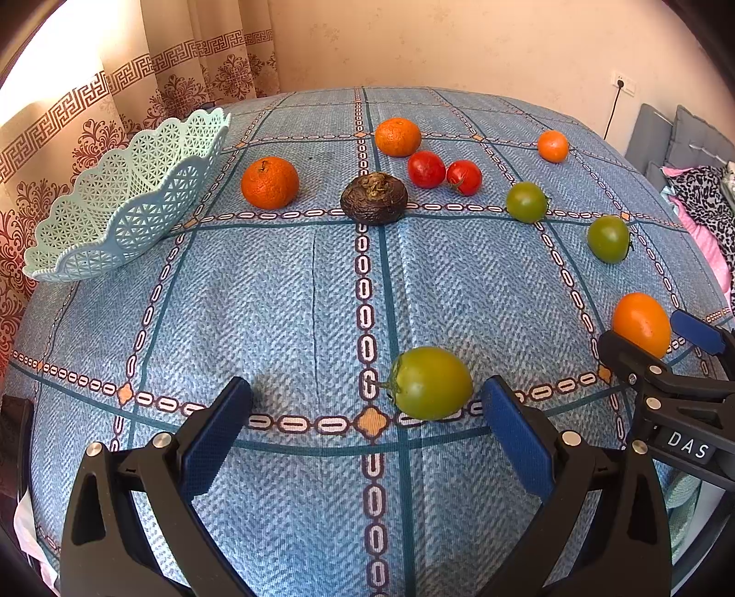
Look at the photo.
- the green tomato or the blue patterned cloth in front: green tomato
- the dark wrinkled fruit est. width (inches): 1.5
- measured distance the blue patterned cloth at (275, 298) to the dark wrinkled fruit at (374, 198) (inches): 3.1
